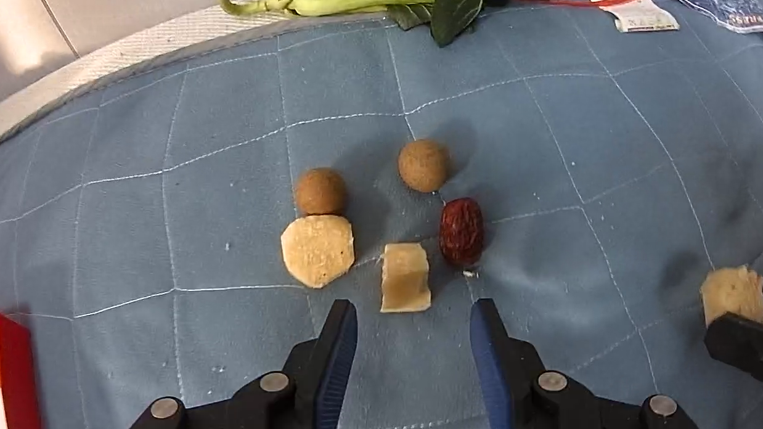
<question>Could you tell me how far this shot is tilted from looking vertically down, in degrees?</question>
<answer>24</answer>
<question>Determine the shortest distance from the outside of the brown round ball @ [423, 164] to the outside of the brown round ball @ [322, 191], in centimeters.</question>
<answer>2.4</answer>
